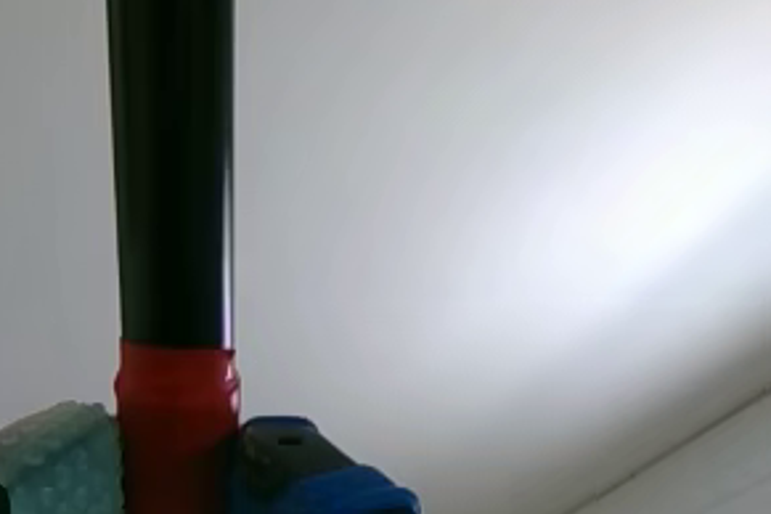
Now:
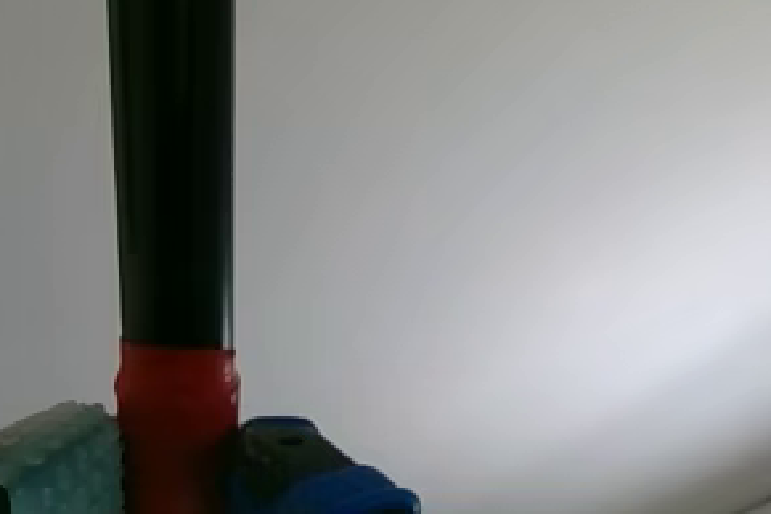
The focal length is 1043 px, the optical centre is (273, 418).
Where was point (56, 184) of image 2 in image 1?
[3, 163]
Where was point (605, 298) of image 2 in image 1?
[571, 210]
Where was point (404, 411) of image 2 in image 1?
[386, 350]
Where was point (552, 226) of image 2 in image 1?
[507, 143]
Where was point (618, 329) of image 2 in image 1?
[588, 240]
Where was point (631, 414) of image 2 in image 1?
[613, 325]
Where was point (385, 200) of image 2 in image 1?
[335, 137]
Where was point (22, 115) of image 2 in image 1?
out of view
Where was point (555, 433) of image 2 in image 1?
[539, 353]
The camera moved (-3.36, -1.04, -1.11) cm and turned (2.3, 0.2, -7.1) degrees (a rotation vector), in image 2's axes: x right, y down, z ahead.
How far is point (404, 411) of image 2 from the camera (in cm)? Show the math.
Match in image 1: (386, 350)
Lens distortion: small
With the camera's turn undone = (386, 350) rotated by (-2.3, -0.2, 7.1) degrees = (387, 406)
Parallax in x = 387 - 404 = -17 px
Pixels from centre = 387 - 273 = 114 px
Depth = (focal length × move right - pixels from centre × move ahead) / parallax = (1043 × (-3.36) - 114 × (-1.11)) / (-17) = (-3504.48 - (-126.54)) / (-17) = -3377.94 / (-17) = 198.7 cm
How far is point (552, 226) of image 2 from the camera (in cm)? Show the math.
Match in image 1: (507, 143)
Lens distortion: small
With the camera's turn undone = (507, 143) rotated by (-2.3, -0.2, 7.1) degrees = (530, 218)
Parallax in x = 530 - 552 = -22 px
Pixels from centre = 530 - 273 = 257 px
Depth = (focal length × move right - pixels from centre × move ahead) / parallax = (1043 × (-3.36) - 257 × (-1.11)) / (-22) = (-3504.48 - (-285.27)) / (-22) = -3219.21 / (-22) = 146.3 cm
